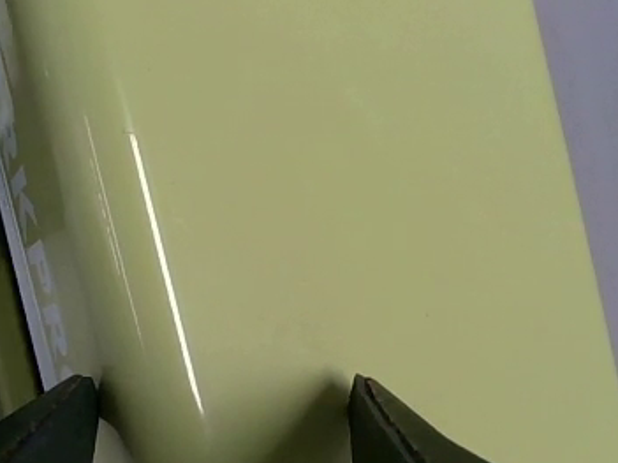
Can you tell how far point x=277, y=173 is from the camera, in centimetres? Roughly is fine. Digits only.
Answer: 15
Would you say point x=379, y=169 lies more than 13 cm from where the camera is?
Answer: yep
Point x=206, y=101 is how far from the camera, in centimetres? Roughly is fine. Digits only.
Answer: 15
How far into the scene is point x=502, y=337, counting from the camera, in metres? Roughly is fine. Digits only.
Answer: 0.18
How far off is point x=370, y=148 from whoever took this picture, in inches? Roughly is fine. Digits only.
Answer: 7
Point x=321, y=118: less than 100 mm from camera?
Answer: nope
